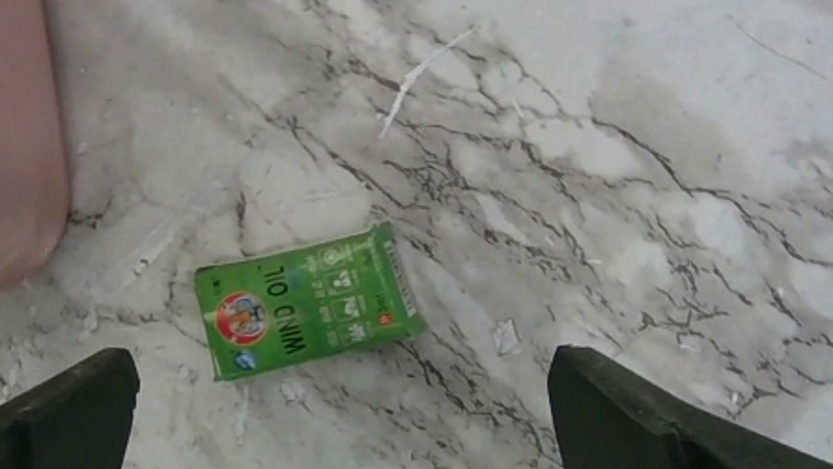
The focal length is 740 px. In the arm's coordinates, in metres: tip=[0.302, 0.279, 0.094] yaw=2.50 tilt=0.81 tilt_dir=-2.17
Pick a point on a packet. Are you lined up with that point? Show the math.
Packet: at (320, 301)
Where the gripper would land, going straight down: (357, 320)
Gap right in the picture ≈ -0.010 m
Gap up in the picture ≈ 0.005 m
Picture right, in the arm's axes = (cos(yaw), sin(yaw)) = (cos(2.50), sin(2.50)) = (-0.801, 0.598)
Picture up, in the arm's axes = (-sin(yaw), cos(yaw)) = (-0.598, -0.801)
Move = gap right × picture right + gap up × picture up = -0.010 × (-0.801, 0.598) + 0.005 × (-0.598, -0.801) = (0.005, -0.010) m
Goal = tip + move = (0.302, 0.279) + (0.005, -0.010) = (0.307, 0.269) m
Distance to move = √(0.005² + (-0.010)²) = 0.011 m
Lined up (within 0.02 m)? 0.011 < 0.02, so yes
